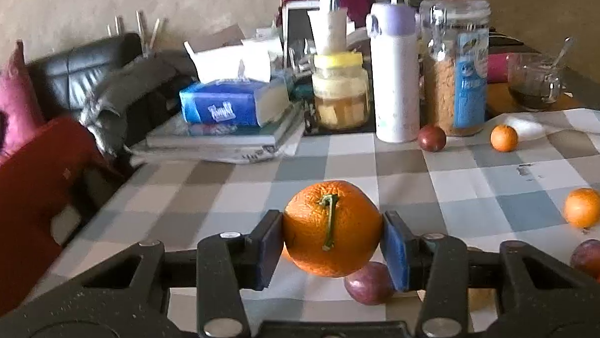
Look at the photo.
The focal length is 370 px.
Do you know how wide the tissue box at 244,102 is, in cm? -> 7.0 centimetres.
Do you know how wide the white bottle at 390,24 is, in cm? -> 6.2 centimetres.
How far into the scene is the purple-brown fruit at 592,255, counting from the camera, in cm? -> 22.9 centimetres.
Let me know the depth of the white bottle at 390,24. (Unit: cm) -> 45.9 centimetres.
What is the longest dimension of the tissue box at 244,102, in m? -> 0.189 metres.
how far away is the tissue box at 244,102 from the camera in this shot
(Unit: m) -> 0.559 metres.
